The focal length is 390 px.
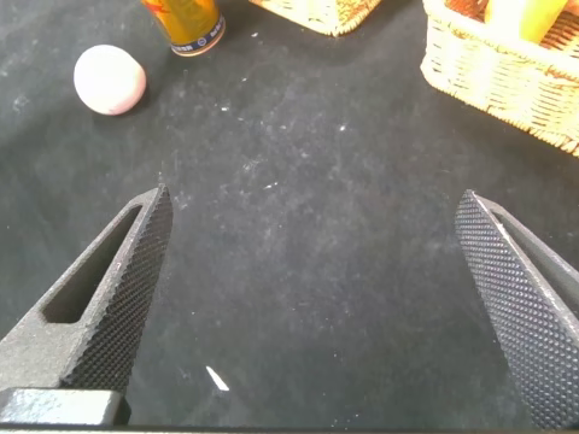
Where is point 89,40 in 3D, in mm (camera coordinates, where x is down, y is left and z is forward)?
(-218, 246, 478)

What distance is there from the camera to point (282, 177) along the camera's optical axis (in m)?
0.32

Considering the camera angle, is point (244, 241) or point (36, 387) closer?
point (36, 387)

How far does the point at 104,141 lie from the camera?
39.7 centimetres

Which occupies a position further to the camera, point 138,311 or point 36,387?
point 138,311

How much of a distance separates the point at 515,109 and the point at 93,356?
0.951 feet

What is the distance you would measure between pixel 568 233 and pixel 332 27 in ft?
0.84

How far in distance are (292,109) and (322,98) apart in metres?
0.03

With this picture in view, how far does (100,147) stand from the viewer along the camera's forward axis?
396mm

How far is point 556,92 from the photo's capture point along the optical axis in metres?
0.23

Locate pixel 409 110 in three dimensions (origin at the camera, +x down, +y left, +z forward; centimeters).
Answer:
(-8.4, -9.5, 31.1)

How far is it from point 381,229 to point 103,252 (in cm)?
20.7

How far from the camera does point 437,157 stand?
28.8 centimetres

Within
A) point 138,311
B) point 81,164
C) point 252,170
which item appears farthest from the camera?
point 81,164

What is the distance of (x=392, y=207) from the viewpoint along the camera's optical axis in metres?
0.28

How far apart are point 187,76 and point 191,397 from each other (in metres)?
0.30

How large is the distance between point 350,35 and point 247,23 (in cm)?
11.5

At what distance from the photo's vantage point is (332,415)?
0.788 ft

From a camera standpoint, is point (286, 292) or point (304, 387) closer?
point (304, 387)

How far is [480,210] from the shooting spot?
4.54 inches

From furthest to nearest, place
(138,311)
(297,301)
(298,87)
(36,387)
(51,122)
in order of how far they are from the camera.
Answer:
(51,122) → (298,87) → (297,301) → (138,311) → (36,387)

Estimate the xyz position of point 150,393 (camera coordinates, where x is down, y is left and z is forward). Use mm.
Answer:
(128, 101, 279)

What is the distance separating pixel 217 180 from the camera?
1.107 ft
